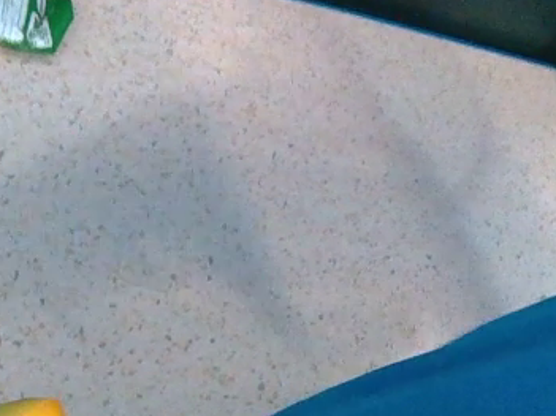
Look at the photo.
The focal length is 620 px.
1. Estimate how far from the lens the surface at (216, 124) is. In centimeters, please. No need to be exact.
About 45cm.
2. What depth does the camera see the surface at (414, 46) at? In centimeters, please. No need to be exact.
I'd say 59cm.
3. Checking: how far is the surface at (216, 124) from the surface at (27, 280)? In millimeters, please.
roughly 170mm
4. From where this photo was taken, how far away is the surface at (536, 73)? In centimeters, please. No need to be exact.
Looks like 65cm.
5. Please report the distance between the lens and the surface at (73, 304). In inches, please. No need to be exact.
14in.
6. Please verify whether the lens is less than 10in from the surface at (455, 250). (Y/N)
N
